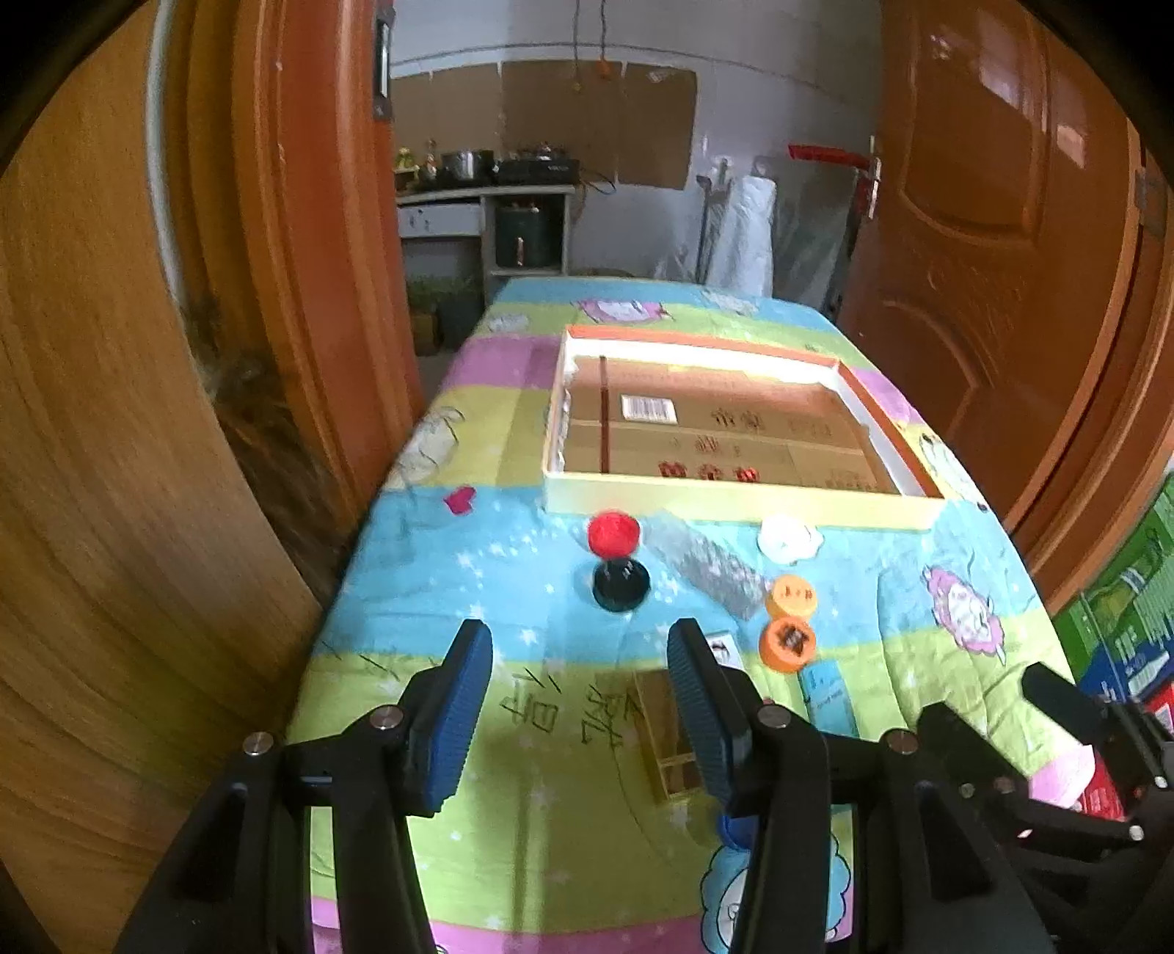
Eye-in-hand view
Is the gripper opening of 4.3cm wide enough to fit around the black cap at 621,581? Yes
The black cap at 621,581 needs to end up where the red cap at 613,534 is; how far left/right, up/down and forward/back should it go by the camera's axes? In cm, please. Left by 0.3cm / up by 2.3cm / forward by 2.5cm
